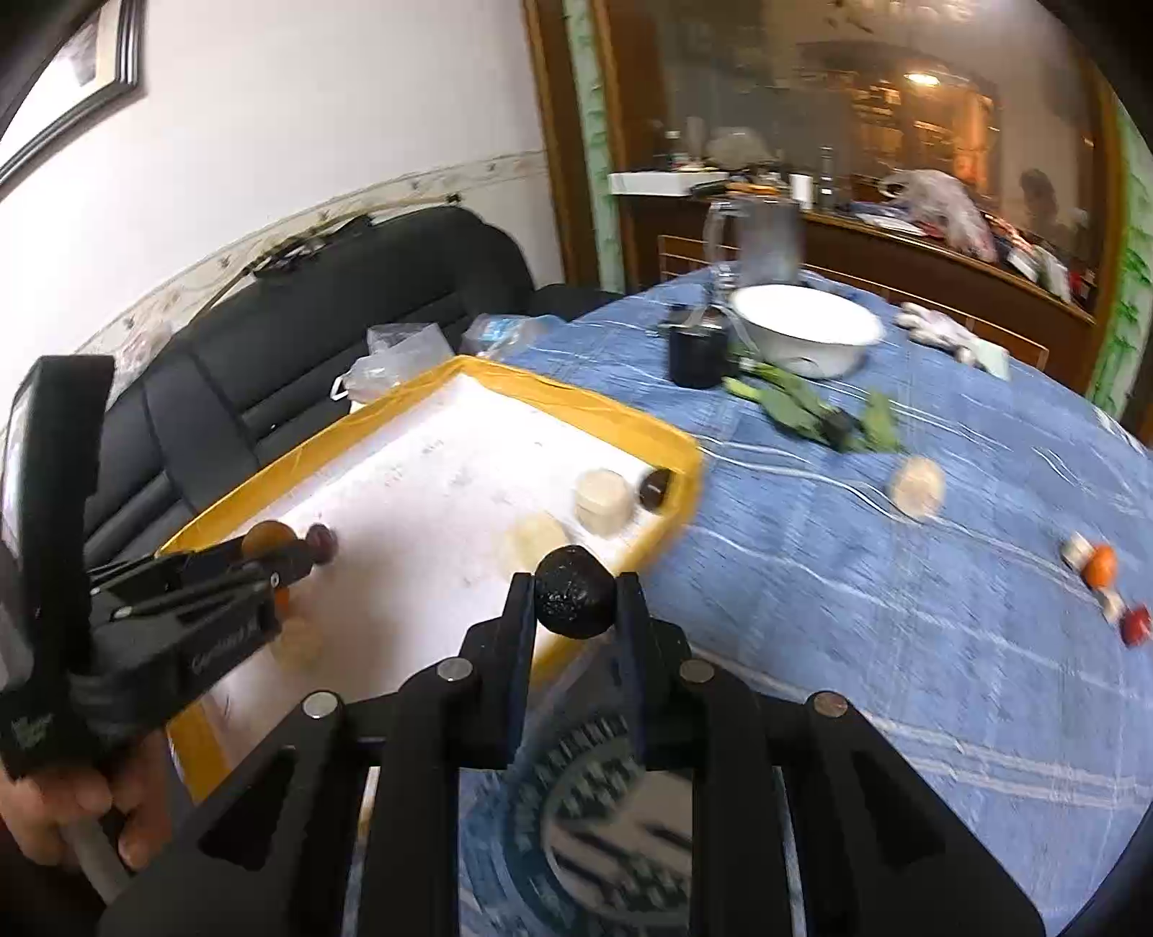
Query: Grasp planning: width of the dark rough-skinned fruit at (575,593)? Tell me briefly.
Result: It measures about 2.1 centimetres.
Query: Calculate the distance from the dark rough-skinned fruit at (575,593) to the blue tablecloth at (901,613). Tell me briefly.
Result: I get 19.8 centimetres.
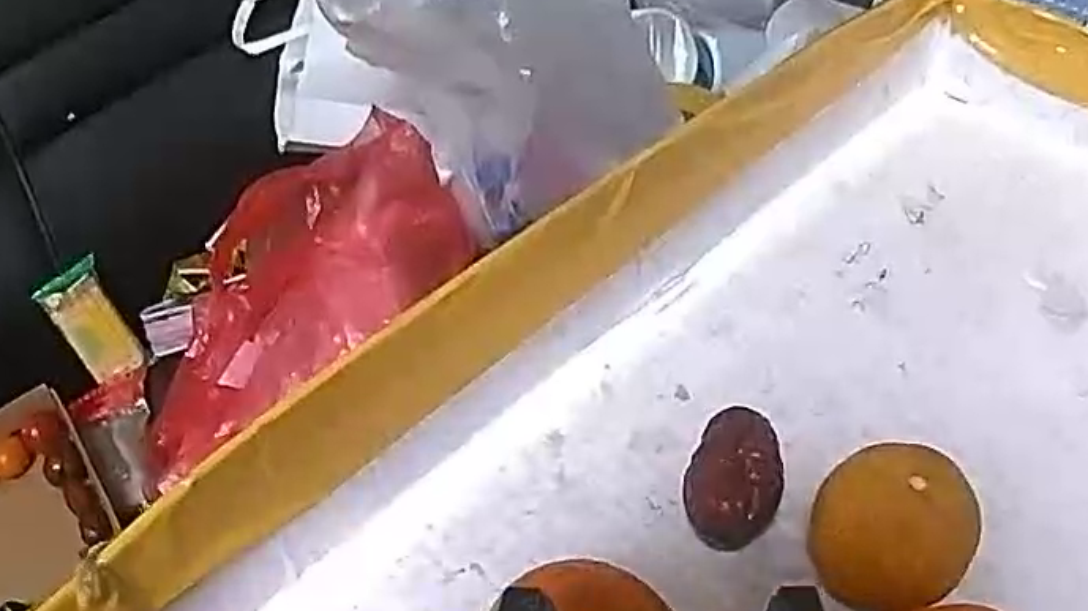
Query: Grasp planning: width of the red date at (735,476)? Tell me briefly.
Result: It measures about 1.9 centimetres.
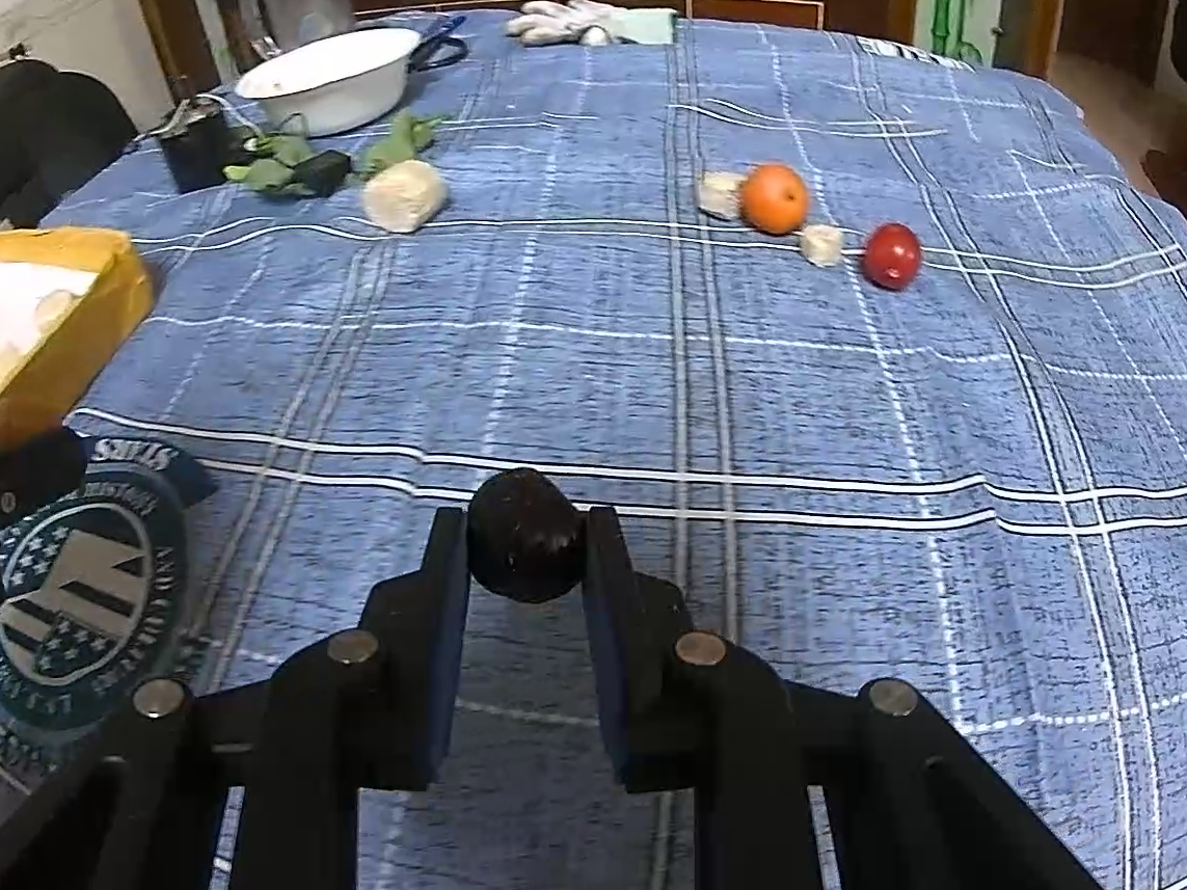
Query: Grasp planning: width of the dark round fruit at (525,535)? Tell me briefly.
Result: It measures about 2.1 centimetres.
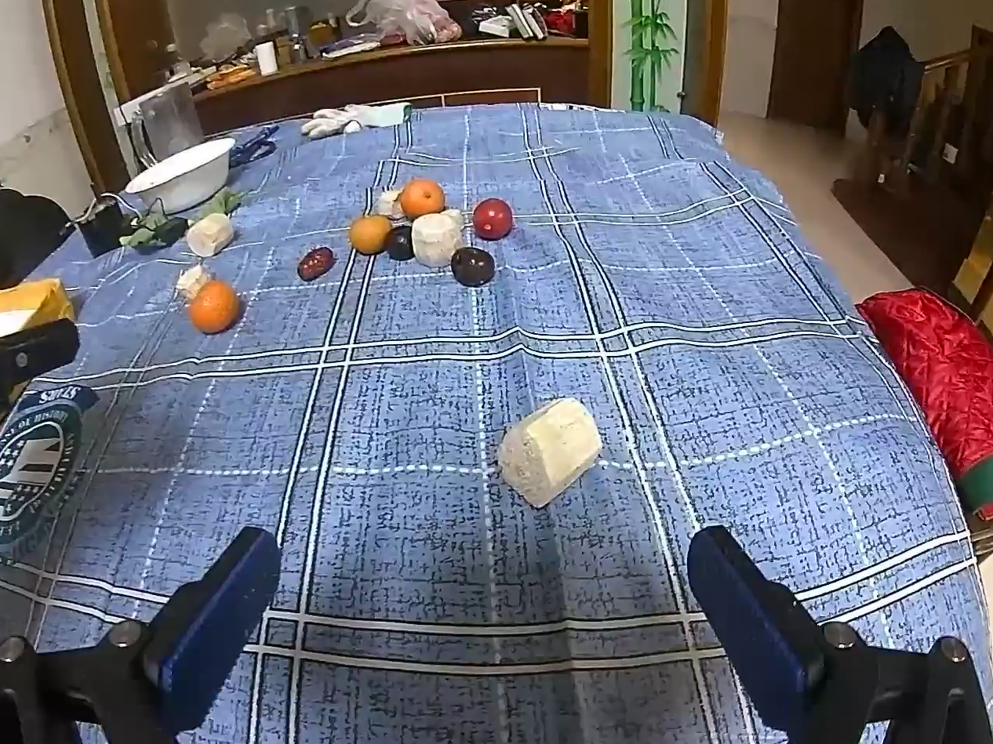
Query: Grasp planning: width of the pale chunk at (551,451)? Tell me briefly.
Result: It measures about 4.3 centimetres.
